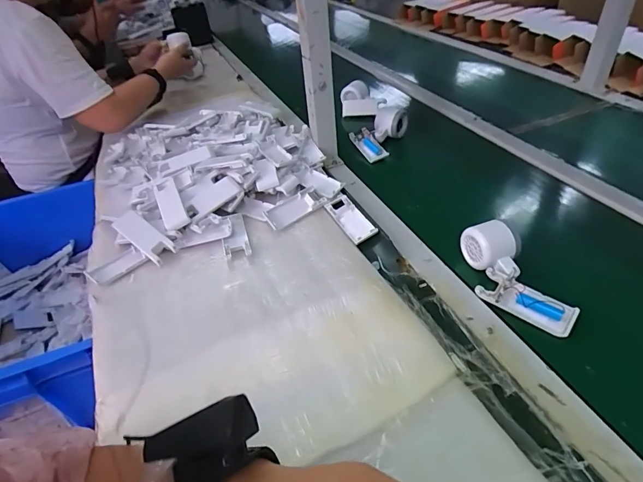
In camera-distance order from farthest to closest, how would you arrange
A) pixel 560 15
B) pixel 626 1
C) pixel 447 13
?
pixel 447 13 → pixel 560 15 → pixel 626 1

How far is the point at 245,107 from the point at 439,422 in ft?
2.548

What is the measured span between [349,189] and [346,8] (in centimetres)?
168.6

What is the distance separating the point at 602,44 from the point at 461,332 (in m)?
0.849

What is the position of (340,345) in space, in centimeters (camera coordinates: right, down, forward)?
(2.1, 11.6, 44.5)

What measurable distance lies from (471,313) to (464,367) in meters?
0.076

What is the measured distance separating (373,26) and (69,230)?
1808 millimetres

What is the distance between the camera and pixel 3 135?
922 millimetres

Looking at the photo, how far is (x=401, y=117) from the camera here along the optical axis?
2.678 ft

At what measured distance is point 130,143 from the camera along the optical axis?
0.890m

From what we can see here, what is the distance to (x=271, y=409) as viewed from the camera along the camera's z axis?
0.392 meters

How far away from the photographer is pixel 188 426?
0.256m

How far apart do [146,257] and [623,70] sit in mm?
1165

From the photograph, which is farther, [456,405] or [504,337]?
[504,337]

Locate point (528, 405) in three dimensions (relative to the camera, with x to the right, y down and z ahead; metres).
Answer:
(0.200, 0.159, 0.388)

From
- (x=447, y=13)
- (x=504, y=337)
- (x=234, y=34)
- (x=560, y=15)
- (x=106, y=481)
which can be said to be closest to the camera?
(x=106, y=481)

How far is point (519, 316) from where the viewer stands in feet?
1.540

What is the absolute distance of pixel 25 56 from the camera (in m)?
0.844

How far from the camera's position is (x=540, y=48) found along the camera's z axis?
3.752 feet

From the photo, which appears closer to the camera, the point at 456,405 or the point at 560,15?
the point at 456,405

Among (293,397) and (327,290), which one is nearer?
(293,397)

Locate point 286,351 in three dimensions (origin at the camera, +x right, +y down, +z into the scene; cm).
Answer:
(-3.8, 12.3, 44.6)

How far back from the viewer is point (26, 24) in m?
0.823
